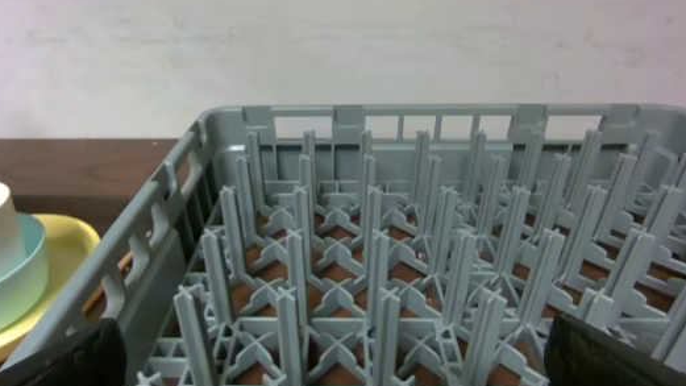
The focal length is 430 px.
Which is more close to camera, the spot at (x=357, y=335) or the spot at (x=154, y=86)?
The spot at (x=357, y=335)
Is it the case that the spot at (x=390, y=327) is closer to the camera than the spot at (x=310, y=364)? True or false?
True
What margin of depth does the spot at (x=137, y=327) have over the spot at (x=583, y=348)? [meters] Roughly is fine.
About 0.17 m
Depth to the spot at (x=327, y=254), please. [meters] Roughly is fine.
About 0.36 m
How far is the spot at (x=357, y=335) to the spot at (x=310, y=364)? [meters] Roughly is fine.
About 0.04 m
